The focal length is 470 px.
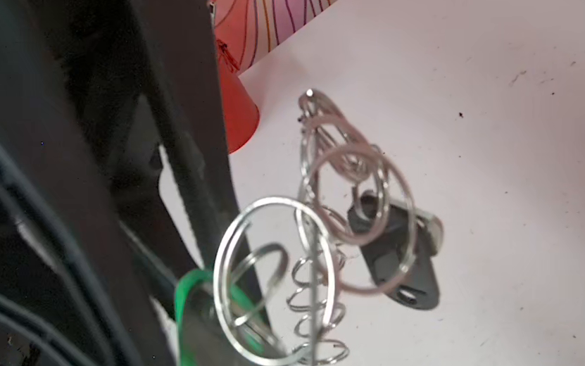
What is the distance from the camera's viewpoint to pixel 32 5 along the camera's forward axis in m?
0.10

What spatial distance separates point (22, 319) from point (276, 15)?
2.239ft

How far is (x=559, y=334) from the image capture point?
0.34m

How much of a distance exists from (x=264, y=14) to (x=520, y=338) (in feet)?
1.80

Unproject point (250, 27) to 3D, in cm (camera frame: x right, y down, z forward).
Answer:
(-6.5, -22.1, 72.1)

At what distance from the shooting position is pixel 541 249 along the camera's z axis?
0.38 m

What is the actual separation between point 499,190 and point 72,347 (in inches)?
15.82

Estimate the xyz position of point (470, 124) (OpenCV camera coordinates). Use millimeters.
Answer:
(178, -55, 476)

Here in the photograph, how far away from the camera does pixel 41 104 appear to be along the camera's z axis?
83mm

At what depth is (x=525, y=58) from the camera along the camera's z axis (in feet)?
1.63

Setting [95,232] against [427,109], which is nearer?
[95,232]

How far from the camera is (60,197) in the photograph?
3.17 inches

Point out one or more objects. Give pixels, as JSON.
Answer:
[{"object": "black key", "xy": [390, 260]}]

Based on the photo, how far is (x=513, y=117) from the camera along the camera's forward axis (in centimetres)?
46.1

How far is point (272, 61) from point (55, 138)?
0.62m

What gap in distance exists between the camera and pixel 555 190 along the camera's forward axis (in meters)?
0.40

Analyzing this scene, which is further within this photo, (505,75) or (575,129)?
(505,75)

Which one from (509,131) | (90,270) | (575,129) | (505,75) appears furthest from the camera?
(505,75)
